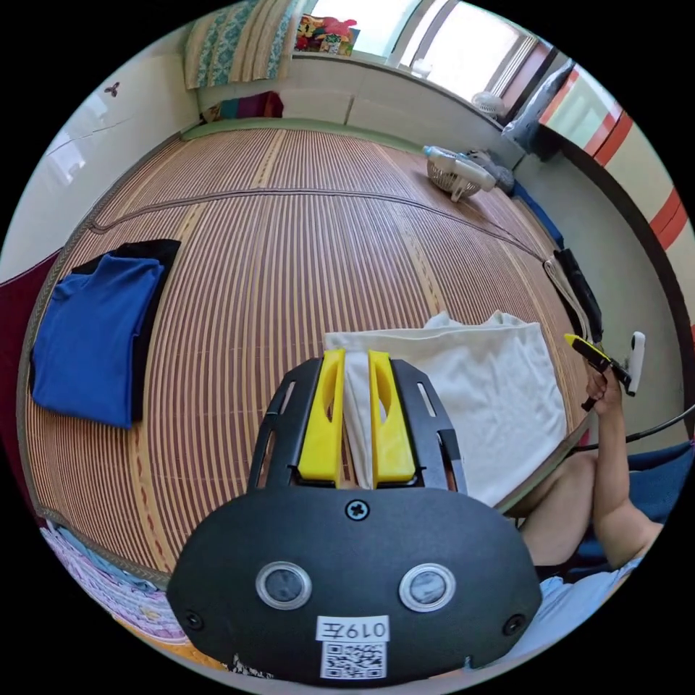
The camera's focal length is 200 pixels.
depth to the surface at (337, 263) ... 0.345 m
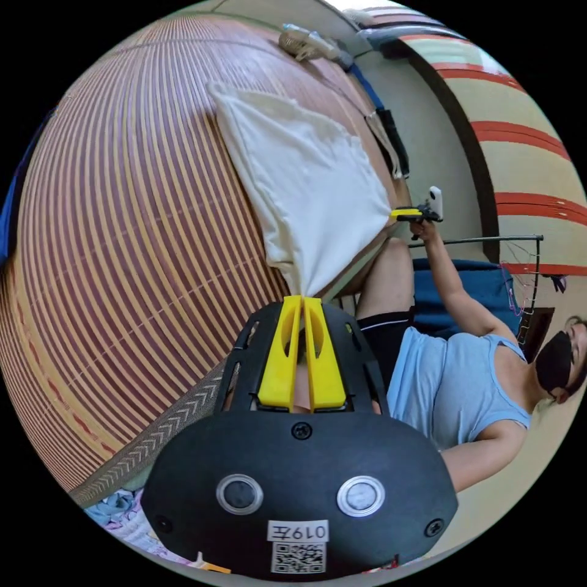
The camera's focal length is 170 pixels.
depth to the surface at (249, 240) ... 0.216 m
